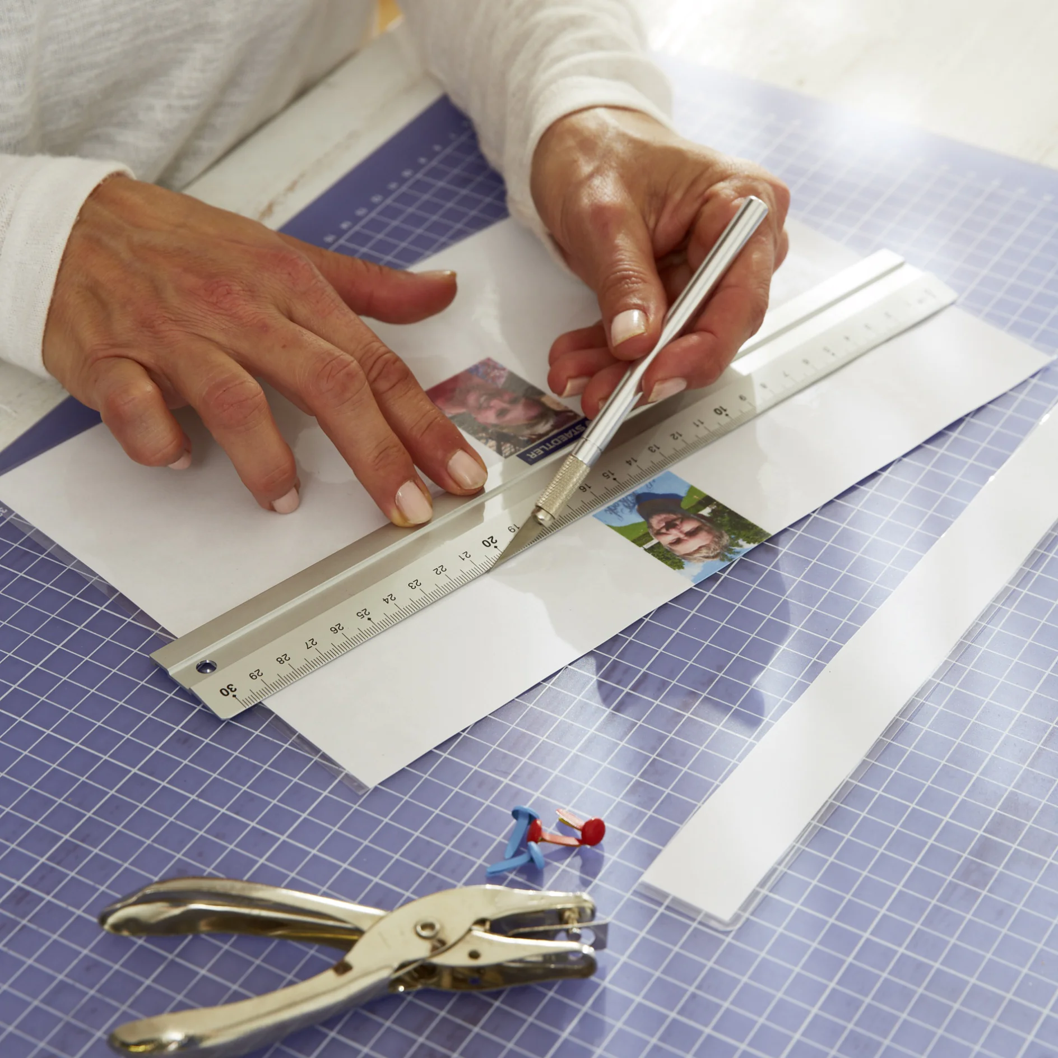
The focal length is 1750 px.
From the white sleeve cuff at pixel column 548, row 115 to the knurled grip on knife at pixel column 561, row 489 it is seventeen centimetres.
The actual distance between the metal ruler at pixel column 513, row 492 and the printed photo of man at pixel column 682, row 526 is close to six centimetres.
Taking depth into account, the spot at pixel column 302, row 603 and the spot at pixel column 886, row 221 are thirty-one centimetres apart.
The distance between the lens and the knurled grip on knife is fifty-seven centimetres.
